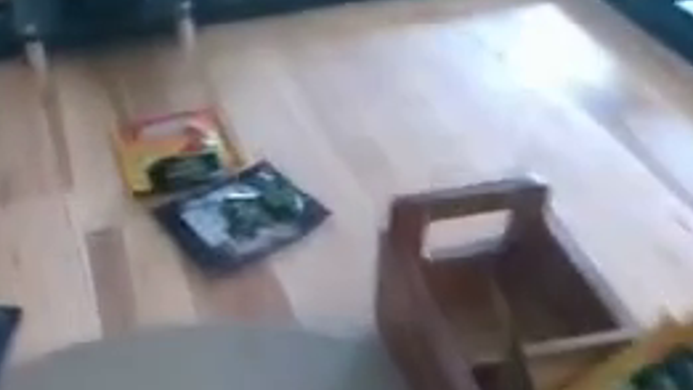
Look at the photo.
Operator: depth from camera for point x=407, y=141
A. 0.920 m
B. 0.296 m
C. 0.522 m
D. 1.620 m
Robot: C
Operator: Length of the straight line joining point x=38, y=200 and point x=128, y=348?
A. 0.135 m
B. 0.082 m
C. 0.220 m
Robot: A
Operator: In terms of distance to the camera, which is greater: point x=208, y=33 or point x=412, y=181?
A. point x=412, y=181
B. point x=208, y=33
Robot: B
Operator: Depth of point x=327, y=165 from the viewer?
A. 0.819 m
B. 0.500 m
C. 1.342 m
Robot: B
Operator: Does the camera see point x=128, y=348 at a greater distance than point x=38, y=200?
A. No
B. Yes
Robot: A
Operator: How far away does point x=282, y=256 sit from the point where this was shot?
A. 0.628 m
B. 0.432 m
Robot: B
